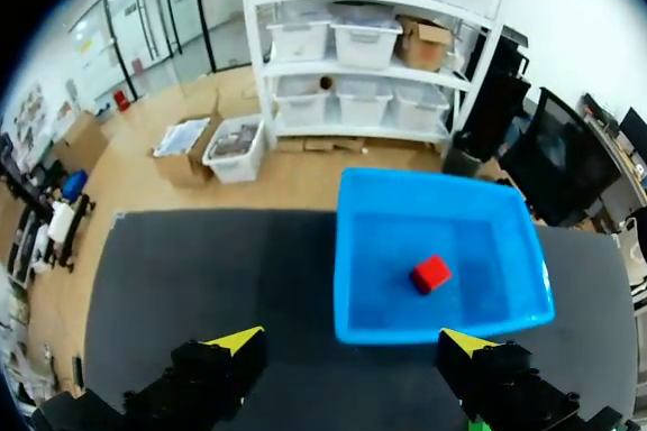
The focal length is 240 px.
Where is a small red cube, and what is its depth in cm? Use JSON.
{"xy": [429, 273], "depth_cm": 23.1}
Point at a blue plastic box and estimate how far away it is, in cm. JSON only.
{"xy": [400, 219], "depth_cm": 29.1}
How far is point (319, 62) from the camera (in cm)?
87.2
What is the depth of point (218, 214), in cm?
28.2
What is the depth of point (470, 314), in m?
0.24
